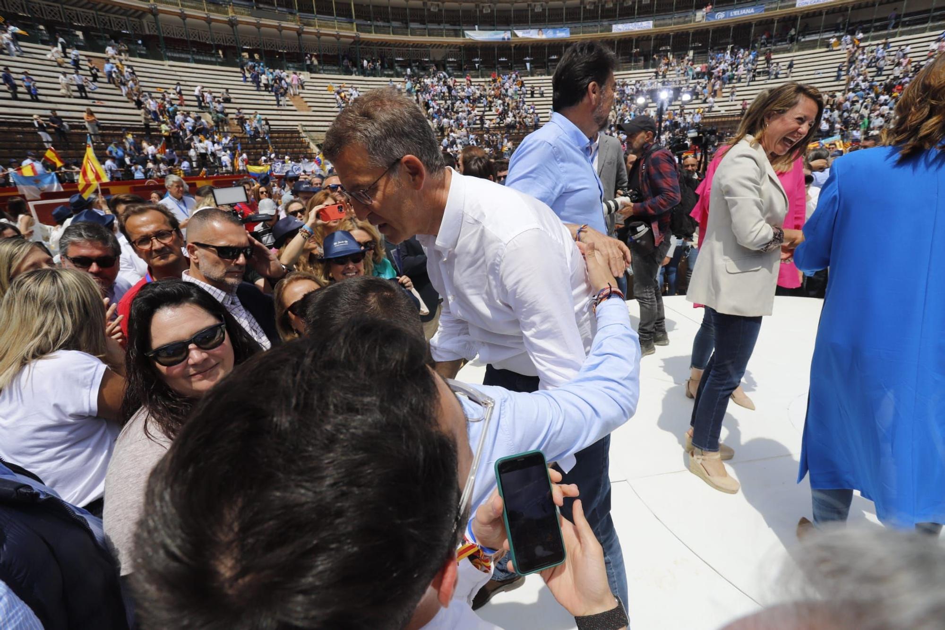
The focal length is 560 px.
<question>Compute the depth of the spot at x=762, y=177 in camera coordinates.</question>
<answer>Roughly 56.9 in.</answer>
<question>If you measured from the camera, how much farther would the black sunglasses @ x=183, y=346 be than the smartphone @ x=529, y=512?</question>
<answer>Roughly 16.2 in.</answer>
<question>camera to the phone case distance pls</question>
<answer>Roughly 24.7 in.</answer>
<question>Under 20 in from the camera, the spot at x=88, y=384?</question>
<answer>No.</answer>
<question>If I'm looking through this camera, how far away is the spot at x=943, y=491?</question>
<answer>Roughly 40.2 in.</answer>
